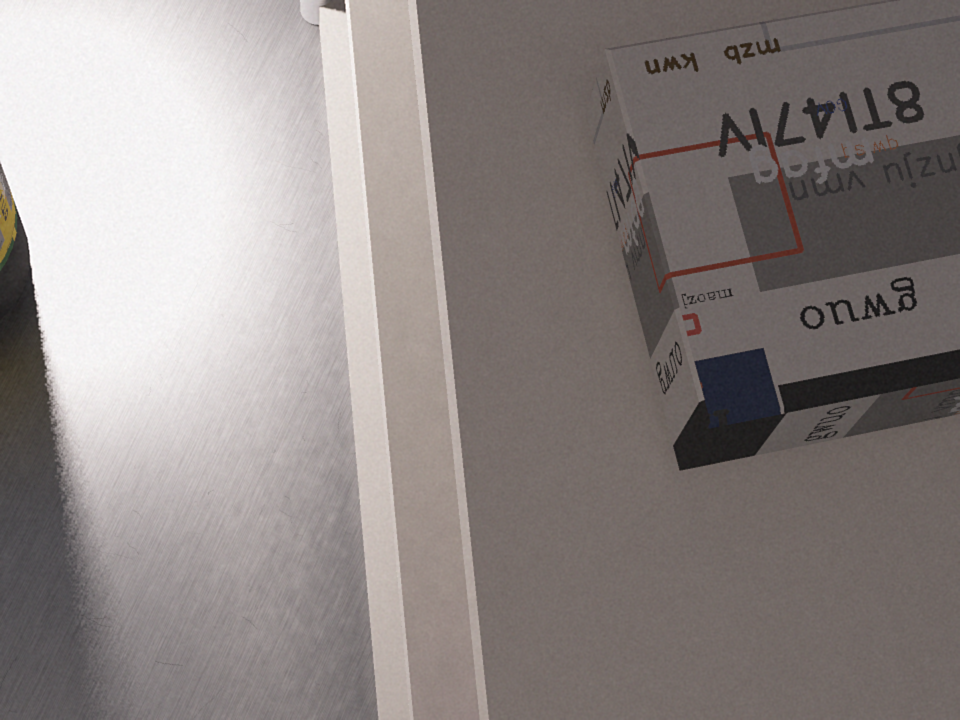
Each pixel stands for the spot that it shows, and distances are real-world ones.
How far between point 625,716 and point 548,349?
0.07 m

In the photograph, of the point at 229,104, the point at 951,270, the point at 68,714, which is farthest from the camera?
the point at 229,104

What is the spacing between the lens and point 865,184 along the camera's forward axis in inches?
14.09

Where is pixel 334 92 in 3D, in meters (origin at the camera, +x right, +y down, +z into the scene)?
(-0.062, -0.115, 0.881)

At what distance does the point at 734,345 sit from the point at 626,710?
0.216 feet

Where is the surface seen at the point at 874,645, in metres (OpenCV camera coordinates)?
(0.069, 0.050, 0.361)

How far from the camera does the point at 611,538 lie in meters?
0.36

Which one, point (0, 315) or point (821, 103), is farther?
point (0, 315)

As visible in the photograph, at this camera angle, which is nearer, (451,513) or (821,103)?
(821,103)

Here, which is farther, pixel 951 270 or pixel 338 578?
pixel 338 578

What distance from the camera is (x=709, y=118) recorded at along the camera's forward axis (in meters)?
0.36

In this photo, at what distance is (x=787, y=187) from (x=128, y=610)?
523 millimetres

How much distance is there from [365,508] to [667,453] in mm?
464

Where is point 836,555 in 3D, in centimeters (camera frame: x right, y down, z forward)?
(6.3, 3.5, 36.6)

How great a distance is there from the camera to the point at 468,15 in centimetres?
39.4

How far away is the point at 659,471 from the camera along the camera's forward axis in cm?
36.8

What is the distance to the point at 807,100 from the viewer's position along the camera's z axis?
1.188 ft

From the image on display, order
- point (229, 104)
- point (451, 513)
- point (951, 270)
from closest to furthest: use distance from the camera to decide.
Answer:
point (951, 270) → point (451, 513) → point (229, 104)

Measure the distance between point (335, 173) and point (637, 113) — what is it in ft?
1.70

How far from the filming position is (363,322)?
850 millimetres

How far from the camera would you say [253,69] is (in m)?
0.90

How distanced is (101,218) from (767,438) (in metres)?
0.56

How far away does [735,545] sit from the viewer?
0.36 metres
